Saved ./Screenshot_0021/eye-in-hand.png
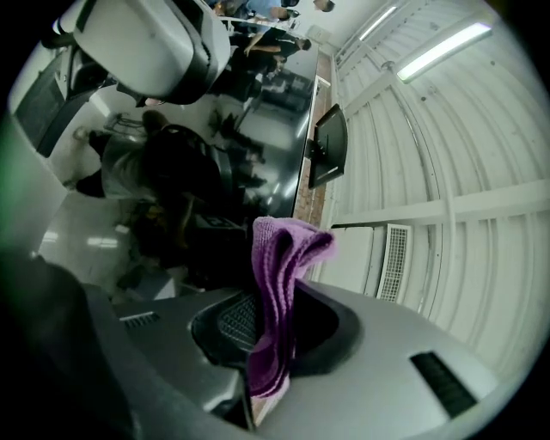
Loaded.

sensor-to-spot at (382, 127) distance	1.14 m
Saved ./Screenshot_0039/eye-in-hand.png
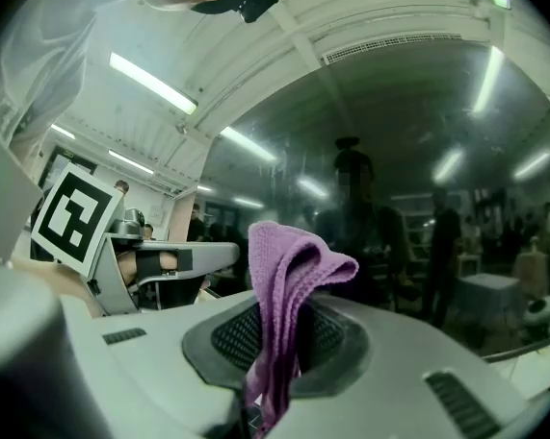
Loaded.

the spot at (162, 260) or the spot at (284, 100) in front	The spot at (162, 260)
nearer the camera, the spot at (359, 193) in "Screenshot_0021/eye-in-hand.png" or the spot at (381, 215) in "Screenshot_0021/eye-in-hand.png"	The spot at (381, 215) in "Screenshot_0021/eye-in-hand.png"
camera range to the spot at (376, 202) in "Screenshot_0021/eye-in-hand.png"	1.12 m
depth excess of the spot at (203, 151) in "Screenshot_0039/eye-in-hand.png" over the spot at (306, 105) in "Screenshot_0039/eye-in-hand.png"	2.22 m
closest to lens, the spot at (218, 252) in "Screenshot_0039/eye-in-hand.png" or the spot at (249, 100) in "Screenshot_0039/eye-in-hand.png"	The spot at (218, 252) in "Screenshot_0039/eye-in-hand.png"
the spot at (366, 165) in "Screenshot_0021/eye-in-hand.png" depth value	1.33 m
